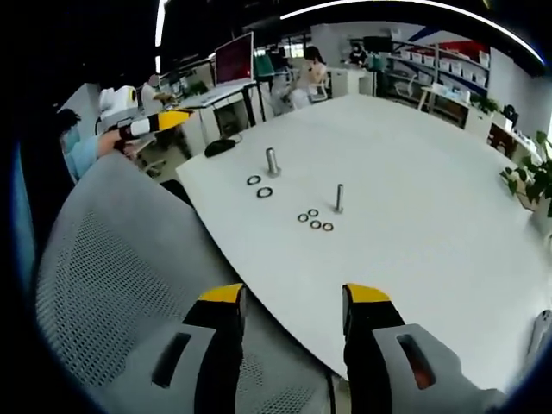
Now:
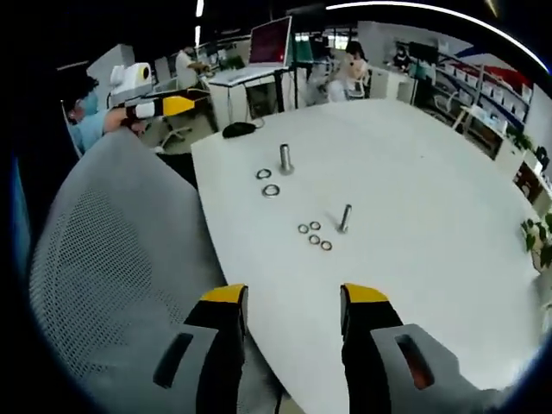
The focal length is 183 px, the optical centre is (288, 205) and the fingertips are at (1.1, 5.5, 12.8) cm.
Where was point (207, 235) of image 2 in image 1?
[213, 244]
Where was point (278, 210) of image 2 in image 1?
[274, 207]
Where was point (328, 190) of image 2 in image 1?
[316, 181]
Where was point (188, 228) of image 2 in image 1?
[193, 241]
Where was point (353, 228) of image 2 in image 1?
[347, 208]
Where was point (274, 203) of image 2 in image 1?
[269, 202]
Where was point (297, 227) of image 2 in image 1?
[297, 217]
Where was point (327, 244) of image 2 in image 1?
[328, 225]
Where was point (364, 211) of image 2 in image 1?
[354, 192]
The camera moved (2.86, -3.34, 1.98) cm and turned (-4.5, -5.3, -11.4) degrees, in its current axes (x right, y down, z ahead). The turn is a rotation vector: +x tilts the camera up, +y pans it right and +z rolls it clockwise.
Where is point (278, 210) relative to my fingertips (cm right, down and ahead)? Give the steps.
In image 1: (274, 207)
Lens distortion: small
With the camera's turn undone = (274, 207) rotated by (4.5, 5.3, 11.4) degrees = (292, 192)
Shift in y = 192 − 210 = -18 px
Pixels from centre = 192 − 205 = -13 px
Depth = (focal length × move down − pixels from centre × move ahead) ÷ shift = (183 × (-3.34) − (-13) × 1.98) ÷ (-18) = (-611.22 − (-25.74)) ÷ (-18) = -585.48 ÷ (-18) = 32.5 cm
Right of the camera ≈ -1.9 cm
Down from the camera ≈ 0.8 cm
Offset = (right, down, depth) − fingertips = (-1.9, 0.8, 32.5) − (1.1, 5.5, 12.8) = (-3.0, -4.7, 19.7) cm
If I closed now, would that point be between the fingertips? no
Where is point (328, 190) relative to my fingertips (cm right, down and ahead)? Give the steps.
In image 1: (316, 181)
Lens distortion: small
With the camera's turn undone = (316, 181) rotated by (4.5, 5.3, 11.4) degrees = (340, 174)
Shift in y = 174 − 190 = -16 px
Pixels from centre = 174 − 205 = -31 px
Depth = (focal length × move down − pixels from centre × move ahead) ÷ shift = (183 × (-3.34) − (-31) × 1.98) ÷ (-16) = (-611.22 − (-61.38)) ÷ (-16) = -549.84 ÷ (-16) = 34.4 cm
Right of the camera = (x − centre x) × depth ÷ focal length = (328 − 288) × 34.4 ÷ 183 = 7.5 cm
Down from the camera = (y − centre y) × depth ÷ focal length = (190 − 205) × 34.4 ÷ 183 = -2.8 cm
Offset = (right, down, depth) − fingertips = (7.5, -2.8, 34.4) − (1.1, 5.5, 12.8) = (6.4, -8.3, 21.6) cm
If I closed now, would that point be between the fingertips? no
